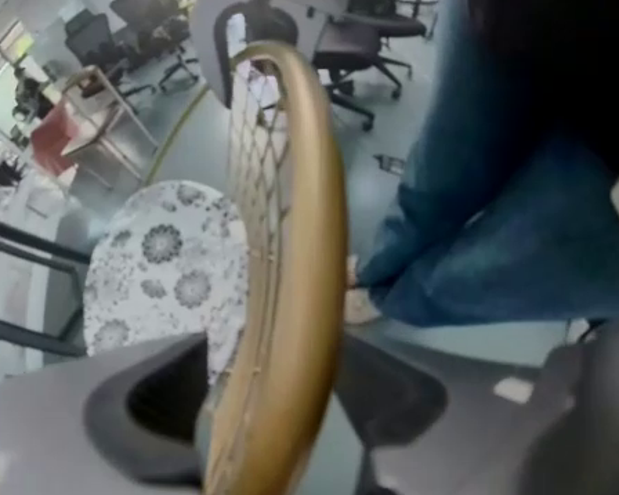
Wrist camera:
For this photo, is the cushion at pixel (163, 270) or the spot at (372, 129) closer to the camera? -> cushion at pixel (163, 270)
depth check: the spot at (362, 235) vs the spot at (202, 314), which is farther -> spot at (362, 235)
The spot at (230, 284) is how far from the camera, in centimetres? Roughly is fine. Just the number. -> 30
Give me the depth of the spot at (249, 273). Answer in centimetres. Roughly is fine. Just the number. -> 28
